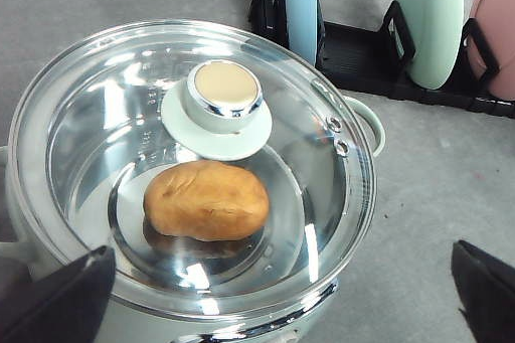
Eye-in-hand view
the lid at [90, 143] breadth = 237 millimetres
